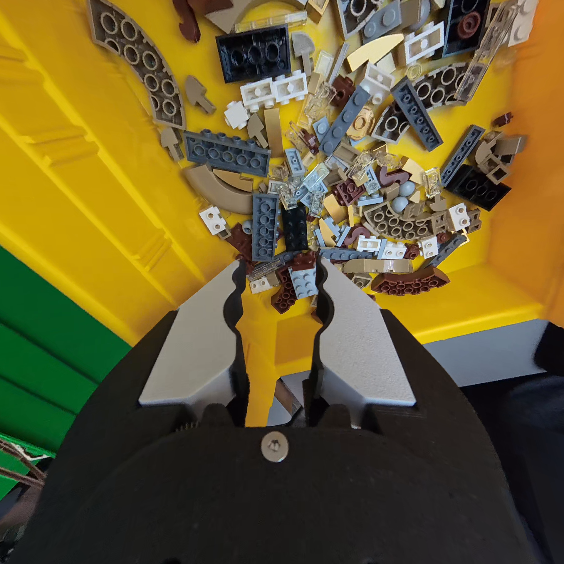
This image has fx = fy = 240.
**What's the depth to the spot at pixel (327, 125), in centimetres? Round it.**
13

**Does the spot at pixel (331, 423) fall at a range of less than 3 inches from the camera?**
Yes.

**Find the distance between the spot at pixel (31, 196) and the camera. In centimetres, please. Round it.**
7

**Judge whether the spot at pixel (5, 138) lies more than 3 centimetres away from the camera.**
Yes.

